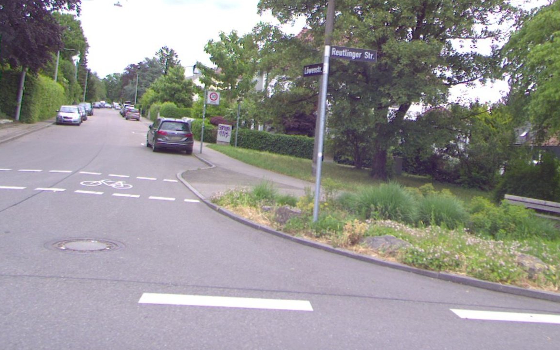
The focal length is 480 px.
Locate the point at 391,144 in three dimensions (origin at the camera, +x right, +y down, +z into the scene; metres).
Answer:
(4.50, -1.17, 18.62)

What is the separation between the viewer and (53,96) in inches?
1814

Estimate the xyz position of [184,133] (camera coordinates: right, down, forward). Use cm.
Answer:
(-429, -187, 2247)

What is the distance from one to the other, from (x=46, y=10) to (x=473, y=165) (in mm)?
26940

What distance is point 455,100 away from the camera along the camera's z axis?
2218 cm

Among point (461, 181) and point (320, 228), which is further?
point (461, 181)

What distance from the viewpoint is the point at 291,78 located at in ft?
62.7

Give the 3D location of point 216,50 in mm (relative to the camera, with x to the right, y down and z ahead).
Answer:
(-5635, -10900, 43723)

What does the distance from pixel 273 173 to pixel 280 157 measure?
336 inches

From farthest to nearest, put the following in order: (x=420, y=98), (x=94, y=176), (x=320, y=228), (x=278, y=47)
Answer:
(x=278, y=47) → (x=420, y=98) → (x=94, y=176) → (x=320, y=228)

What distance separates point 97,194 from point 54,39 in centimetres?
2462

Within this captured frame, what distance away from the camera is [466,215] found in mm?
9649

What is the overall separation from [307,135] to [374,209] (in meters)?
28.5

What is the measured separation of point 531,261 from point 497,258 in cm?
62

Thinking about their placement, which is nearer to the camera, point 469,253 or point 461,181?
point 469,253

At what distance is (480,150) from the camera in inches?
1005

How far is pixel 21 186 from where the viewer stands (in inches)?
410

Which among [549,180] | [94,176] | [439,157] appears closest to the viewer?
[94,176]

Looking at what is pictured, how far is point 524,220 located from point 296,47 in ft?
53.5

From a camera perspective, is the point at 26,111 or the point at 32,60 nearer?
the point at 32,60

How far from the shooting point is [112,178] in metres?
13.0

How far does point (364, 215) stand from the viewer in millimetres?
8527

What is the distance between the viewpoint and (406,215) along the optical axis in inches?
355
